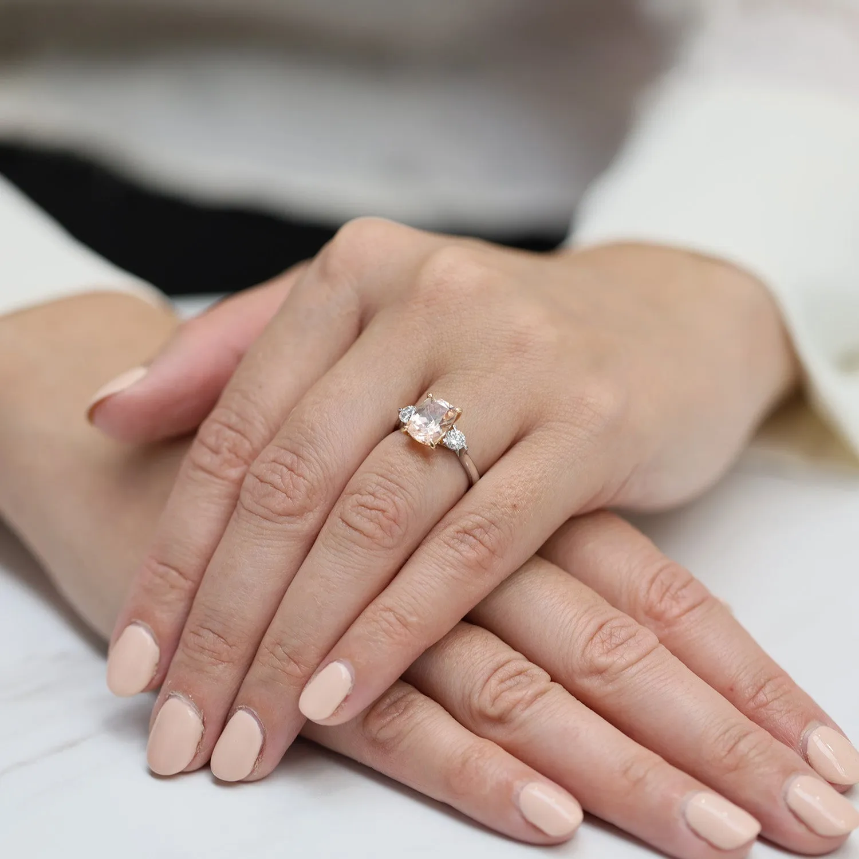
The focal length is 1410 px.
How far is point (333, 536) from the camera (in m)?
0.241
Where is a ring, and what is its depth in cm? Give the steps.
Position in the image: (438, 429)
Edge pixels: (406, 405), (479, 474)
Span in the image = sqrt((479 - 406)**2 + (474 - 405)**2) = 100 px
True span ~ 1.7 cm
Depth = focal length * true span / span in the image = 1410 * 1.7 / 100 = 24.0 cm
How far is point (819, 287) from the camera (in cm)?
33.6
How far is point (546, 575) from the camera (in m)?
0.251
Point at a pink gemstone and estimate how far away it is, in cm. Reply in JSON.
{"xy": [431, 421], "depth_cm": 24.5}
